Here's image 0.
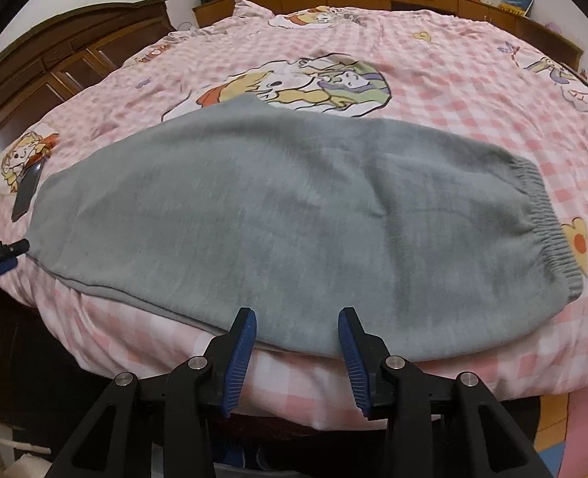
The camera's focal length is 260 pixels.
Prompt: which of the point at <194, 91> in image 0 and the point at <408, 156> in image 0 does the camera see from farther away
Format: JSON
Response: {"result": "point at <194, 91> in image 0"}

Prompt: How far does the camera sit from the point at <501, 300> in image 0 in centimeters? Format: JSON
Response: {"result_cm": 10.7}

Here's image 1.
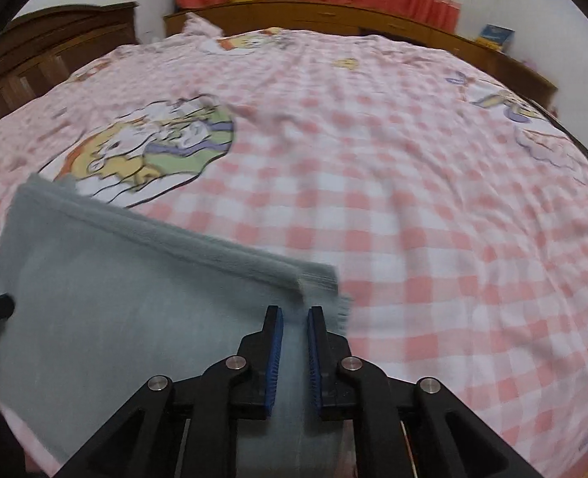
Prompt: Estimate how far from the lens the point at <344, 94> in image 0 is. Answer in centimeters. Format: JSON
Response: {"result_cm": 25.3}

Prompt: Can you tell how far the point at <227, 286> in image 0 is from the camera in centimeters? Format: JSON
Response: {"result_cm": 14.9}

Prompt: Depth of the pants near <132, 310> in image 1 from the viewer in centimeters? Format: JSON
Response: {"result_cm": 10.8}

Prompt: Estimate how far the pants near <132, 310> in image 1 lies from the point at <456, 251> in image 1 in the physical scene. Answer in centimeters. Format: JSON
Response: {"result_cm": 19.0}

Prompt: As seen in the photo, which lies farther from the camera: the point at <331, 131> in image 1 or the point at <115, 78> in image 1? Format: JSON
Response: {"result": "point at <115, 78> in image 1"}

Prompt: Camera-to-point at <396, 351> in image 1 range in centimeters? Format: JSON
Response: {"result_cm": 11.0}

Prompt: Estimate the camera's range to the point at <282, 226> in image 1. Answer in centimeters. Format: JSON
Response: {"result_cm": 16.9}

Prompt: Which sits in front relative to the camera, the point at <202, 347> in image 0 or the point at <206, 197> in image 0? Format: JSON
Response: {"result": "point at <202, 347> in image 0"}

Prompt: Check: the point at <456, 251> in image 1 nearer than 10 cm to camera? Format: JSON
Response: {"result": false}

